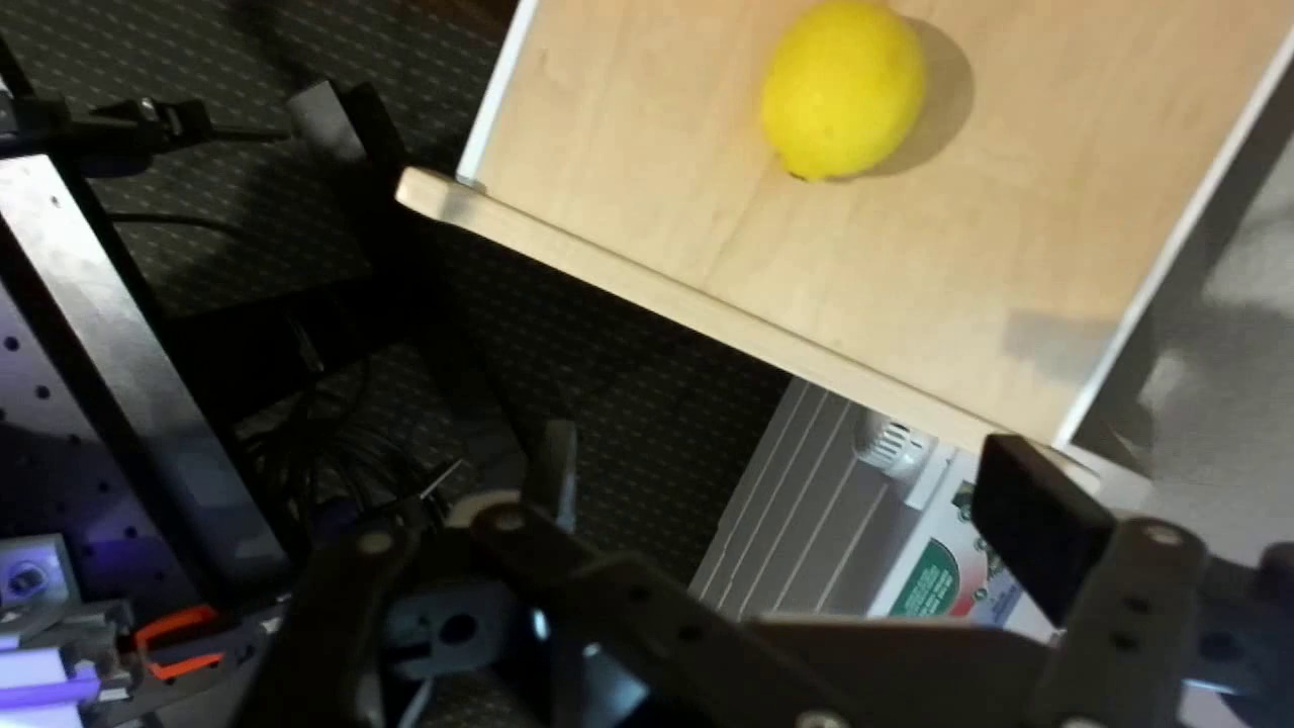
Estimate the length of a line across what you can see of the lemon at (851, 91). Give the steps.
True size ≈ 7.0 cm
Endpoints: (761, 91), (925, 91)
Apparent size = 925 - 761 = 164 px
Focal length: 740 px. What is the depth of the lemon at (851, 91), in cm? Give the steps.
Distance from the camera = focal length · true size / apparent size = 740 · 7.0 / 164 = 31.6 cm
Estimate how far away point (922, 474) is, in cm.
50.6
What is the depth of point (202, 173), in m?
1.075
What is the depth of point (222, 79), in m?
1.048
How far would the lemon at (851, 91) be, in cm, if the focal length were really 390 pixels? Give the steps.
Distance from the camera = focal length · true size / apparent size = 390 · 7.0 / 164 = 16.6 cm
